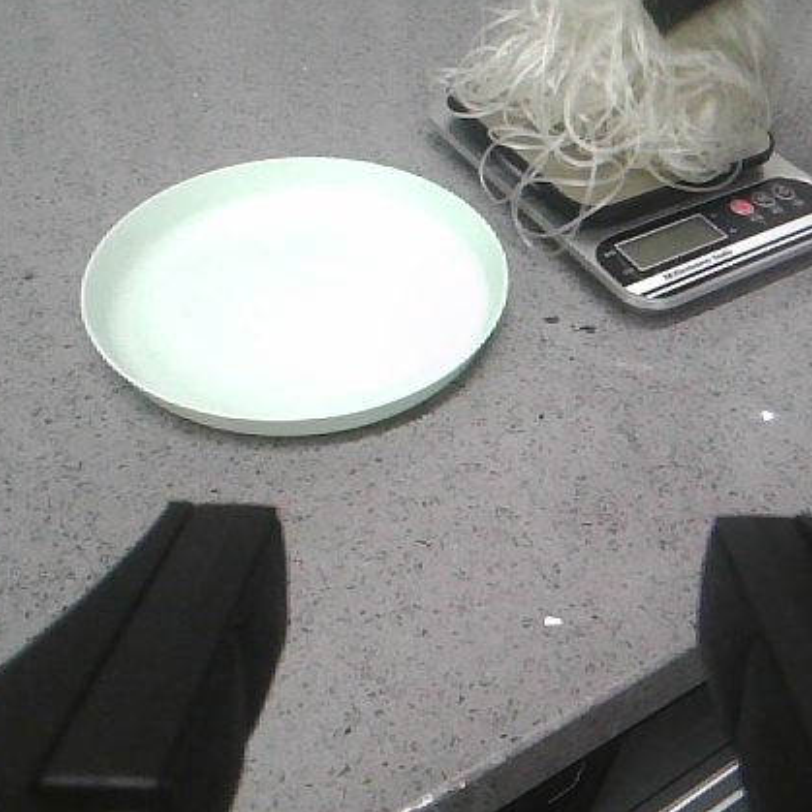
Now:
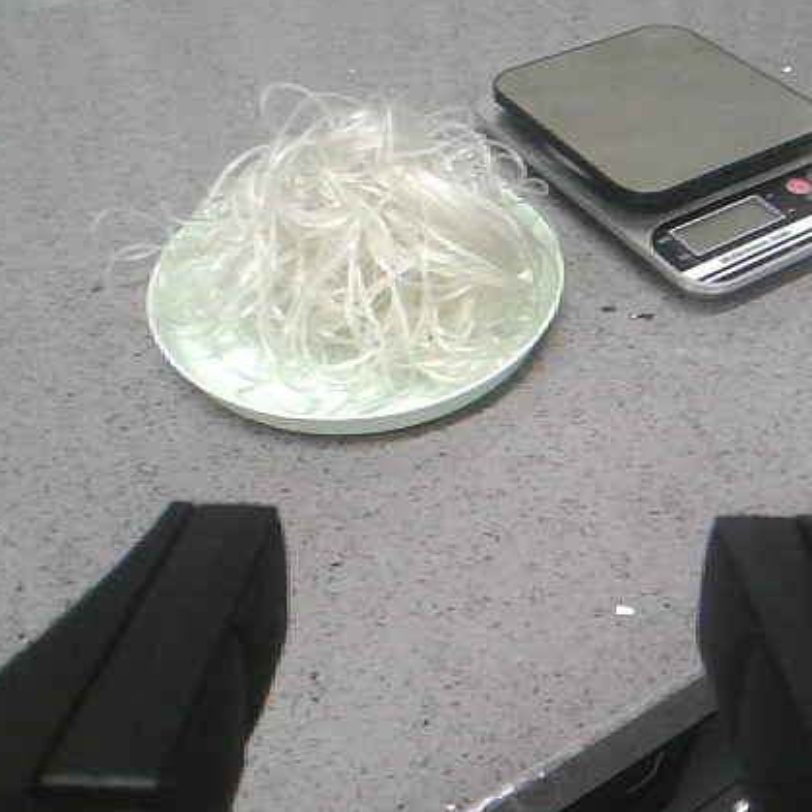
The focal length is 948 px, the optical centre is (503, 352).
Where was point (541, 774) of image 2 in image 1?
[462, 784]
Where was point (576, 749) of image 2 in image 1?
[498, 759]
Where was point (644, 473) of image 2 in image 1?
[578, 485]
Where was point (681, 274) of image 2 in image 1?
[624, 288]
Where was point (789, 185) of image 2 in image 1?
[733, 205]
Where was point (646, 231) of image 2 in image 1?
[592, 244]
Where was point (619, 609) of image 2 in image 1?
[547, 620]
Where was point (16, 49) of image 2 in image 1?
out of view
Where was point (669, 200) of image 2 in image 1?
[617, 215]
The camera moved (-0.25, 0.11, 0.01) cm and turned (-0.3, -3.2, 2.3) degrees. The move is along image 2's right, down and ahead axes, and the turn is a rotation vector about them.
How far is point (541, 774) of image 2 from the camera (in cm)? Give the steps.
Same point in image 1: (462, 784)
Lens distortion: small
Without the rotation = (462, 784) rotated by (0.3, 3.2, -2.3) degrees = (532, 778)
Shift in x = 532 - 541 = -9 px, too small to triangulate
Estimated depth: about 28.6 cm
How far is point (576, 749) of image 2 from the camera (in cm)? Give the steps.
Same point in image 1: (498, 759)
Lens distortion: small
Without the rotation = (498, 759) rotated by (0.3, 3.2, -2.3) degrees = (567, 753)
Shift in x = 567 - 576 = -9 px, too small to triangulate
Estimated depth: about 29.1 cm
